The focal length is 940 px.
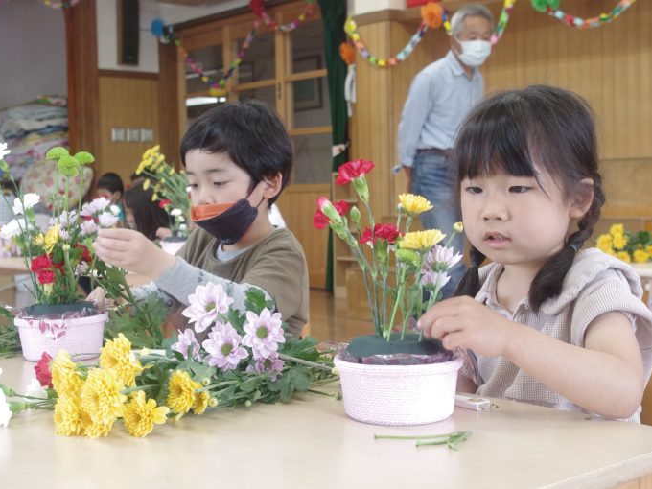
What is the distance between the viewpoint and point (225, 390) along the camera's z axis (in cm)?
111

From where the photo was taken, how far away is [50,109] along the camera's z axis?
32.2 ft

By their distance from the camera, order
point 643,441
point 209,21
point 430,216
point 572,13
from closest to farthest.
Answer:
point 643,441
point 430,216
point 572,13
point 209,21

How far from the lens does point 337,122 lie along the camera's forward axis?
7.44 m

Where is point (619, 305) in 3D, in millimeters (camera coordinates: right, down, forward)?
(369, 77, 1181)

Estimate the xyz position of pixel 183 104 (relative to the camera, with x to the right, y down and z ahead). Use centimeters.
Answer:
(-146, -143, 956)

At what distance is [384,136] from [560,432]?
5.96 meters

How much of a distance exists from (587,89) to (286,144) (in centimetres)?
458

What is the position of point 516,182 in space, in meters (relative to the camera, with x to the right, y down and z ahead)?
(0.26, -0.08, 1.26)

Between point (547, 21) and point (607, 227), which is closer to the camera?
point (607, 227)

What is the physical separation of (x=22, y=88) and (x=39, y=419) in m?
10.8

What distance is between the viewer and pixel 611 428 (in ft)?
3.36

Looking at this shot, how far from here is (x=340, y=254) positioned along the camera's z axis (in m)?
7.50

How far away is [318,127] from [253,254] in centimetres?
620

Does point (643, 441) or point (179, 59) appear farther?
point (179, 59)

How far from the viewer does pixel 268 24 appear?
26.3 feet

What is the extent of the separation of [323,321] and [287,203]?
2.60 metres

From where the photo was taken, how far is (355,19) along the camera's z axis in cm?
699

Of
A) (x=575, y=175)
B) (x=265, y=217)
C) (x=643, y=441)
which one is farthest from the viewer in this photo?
(x=265, y=217)

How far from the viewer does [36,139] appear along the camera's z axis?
9687 millimetres

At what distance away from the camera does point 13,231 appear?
1.61 metres

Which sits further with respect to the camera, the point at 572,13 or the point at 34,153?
the point at 34,153

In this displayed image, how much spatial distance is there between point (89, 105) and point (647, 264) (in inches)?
276
